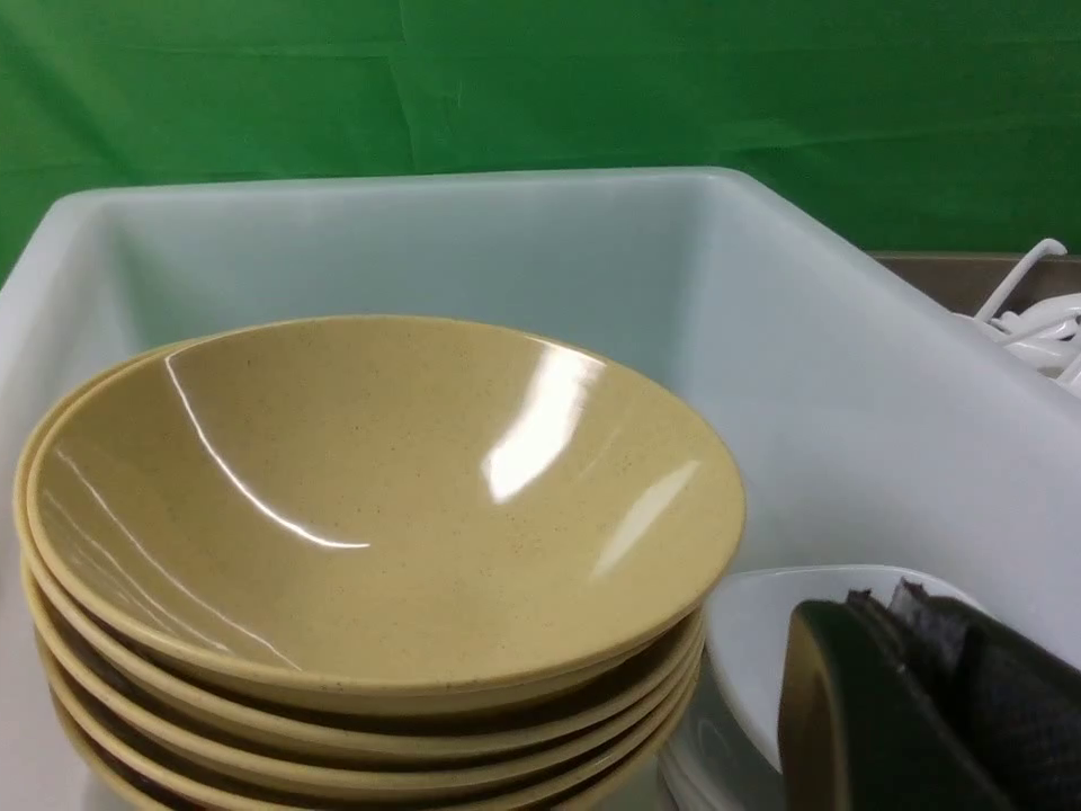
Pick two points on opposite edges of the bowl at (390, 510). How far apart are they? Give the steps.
Actual span ≈ 20.5 cm
Edge pixels: (27, 515), (742, 515)
Span in pixels = 742 − 27 = 715 px
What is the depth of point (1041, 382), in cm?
38.3
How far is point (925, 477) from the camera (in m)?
0.420
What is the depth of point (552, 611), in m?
0.361
